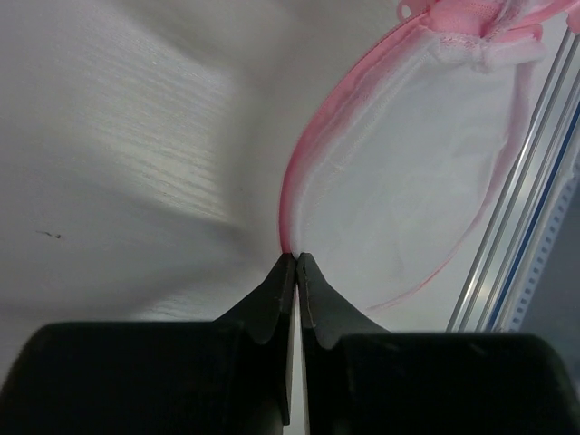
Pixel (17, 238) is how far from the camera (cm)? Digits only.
10.8

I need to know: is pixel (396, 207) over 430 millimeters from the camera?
no

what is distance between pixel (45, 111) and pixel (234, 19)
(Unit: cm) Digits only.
7.1

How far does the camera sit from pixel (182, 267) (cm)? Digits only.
14.1

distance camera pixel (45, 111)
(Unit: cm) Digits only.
10.4

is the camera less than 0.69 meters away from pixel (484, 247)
yes

